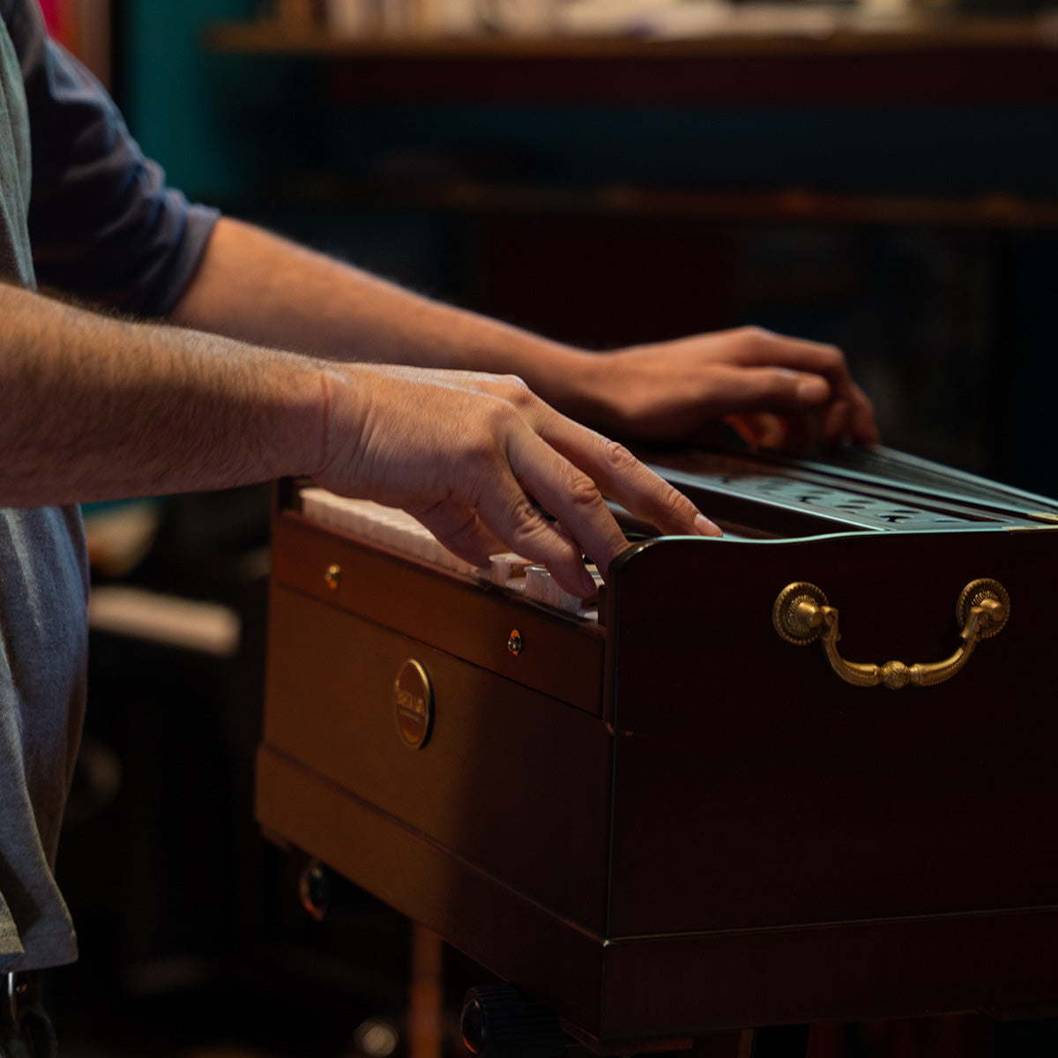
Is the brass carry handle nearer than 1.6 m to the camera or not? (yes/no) Yes
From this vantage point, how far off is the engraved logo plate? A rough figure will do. 1.15 m
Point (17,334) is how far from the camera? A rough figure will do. 0.99 m
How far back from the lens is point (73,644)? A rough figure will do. 1.24 m
